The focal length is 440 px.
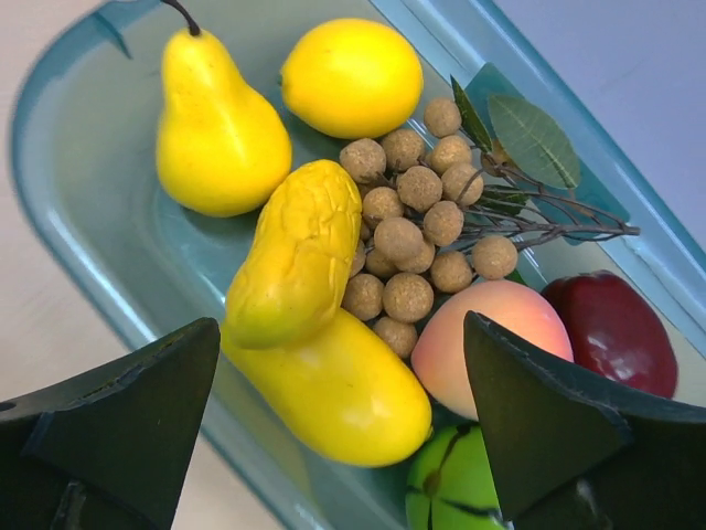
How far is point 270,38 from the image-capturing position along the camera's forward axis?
0.948 feet

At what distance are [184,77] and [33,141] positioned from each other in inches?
2.52

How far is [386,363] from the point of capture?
8.19 inches

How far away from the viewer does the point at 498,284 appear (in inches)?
8.54

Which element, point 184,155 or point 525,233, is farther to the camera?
point 525,233

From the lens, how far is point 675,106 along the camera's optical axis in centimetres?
24.6

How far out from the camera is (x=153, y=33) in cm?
27.2

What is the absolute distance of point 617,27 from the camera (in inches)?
9.48

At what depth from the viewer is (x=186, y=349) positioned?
0.120 m

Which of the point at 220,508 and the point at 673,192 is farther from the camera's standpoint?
the point at 673,192

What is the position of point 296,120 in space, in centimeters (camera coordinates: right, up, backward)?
(-3.7, 9.2, -27.2)

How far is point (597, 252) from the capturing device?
11.77 inches

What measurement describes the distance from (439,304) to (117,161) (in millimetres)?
202

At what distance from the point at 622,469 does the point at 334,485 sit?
0.213 meters

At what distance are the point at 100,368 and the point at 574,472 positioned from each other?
0.099 m

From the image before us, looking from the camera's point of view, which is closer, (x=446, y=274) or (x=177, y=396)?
(x=177, y=396)

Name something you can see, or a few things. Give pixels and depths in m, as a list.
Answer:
- dark red fruit (613, 331): 0.219 m

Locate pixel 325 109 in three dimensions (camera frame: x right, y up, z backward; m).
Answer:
(-0.016, 0.086, -0.236)
